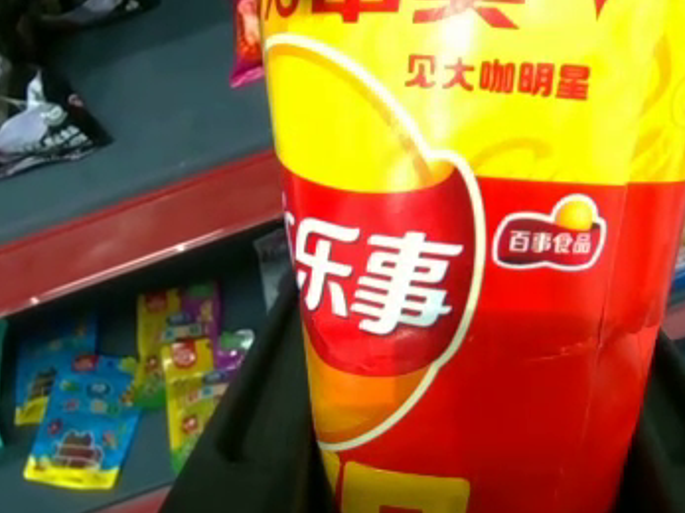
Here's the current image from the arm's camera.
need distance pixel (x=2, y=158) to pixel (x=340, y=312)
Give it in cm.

Roughly 39.2 centimetres.

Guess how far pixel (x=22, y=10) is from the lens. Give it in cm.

Roughly 41.4 centimetres.

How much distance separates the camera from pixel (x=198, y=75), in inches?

Roughly 17.0 inches.

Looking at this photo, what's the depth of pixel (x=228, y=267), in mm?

Roughly 860 millimetres.

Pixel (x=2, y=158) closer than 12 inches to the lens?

Nope.

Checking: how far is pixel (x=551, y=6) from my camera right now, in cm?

Roughly 5.2 centimetres.

